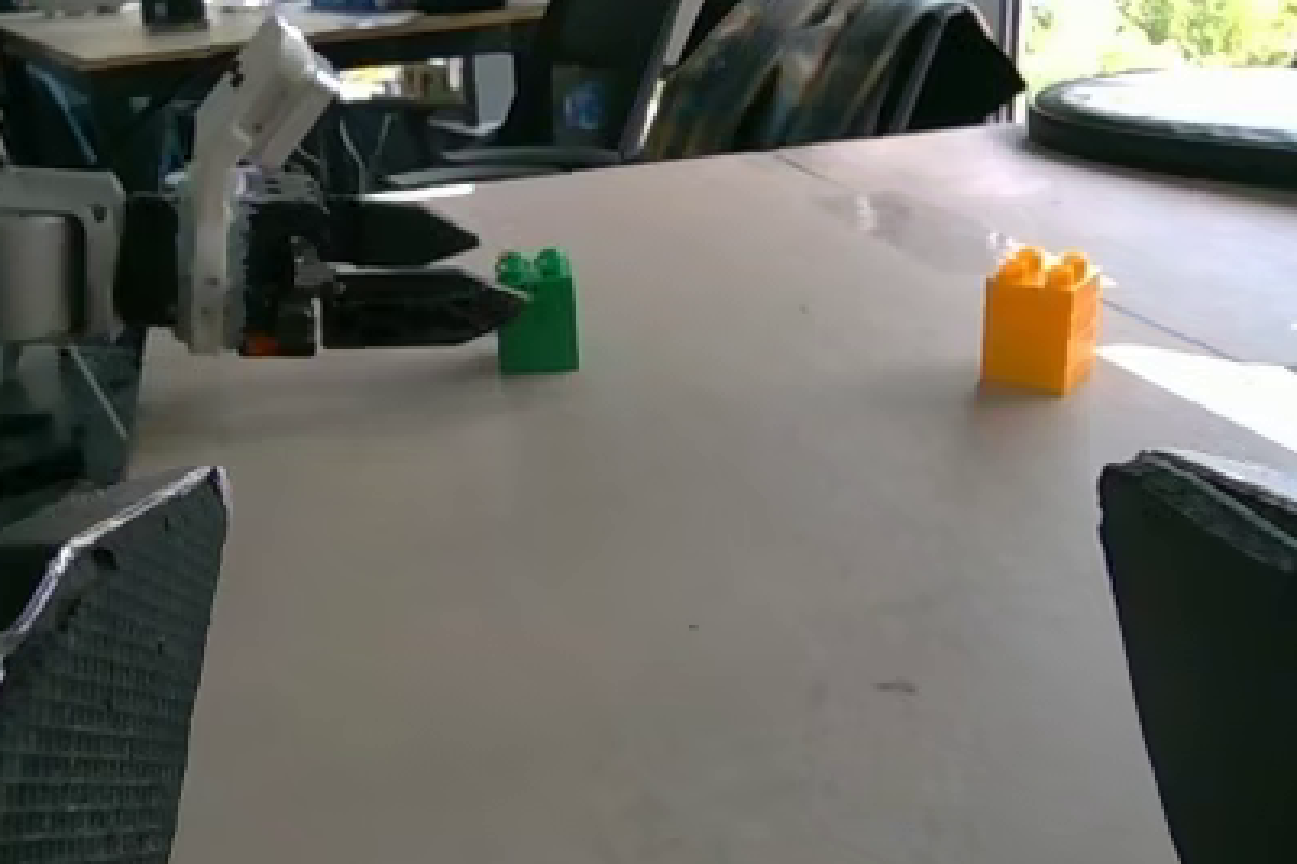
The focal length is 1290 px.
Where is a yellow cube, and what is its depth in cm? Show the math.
Location: (1043, 315)
Edge pixels: (1037, 389), (1047, 256)
Span in the image = √((1047 − 1037)² + (389 − 256)²) = 133 px
Real span ≈ 4.6 cm
Depth = focal length × real span / span in the image = 1290 × 4.6 / 133 = 44.6 cm
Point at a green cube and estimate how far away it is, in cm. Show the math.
Location: (541, 344)
Edge pixels: (538, 257), (538, 373)
Span in the image = 373 − 257 = 116 px
Real span ≈ 4.5 cm
Depth = focal length × real span / span in the image = 1290 × 4.5 / 116 = 50.0 cm
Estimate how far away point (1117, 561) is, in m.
0.099
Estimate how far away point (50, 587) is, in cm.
7.2
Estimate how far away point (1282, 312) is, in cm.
48.3
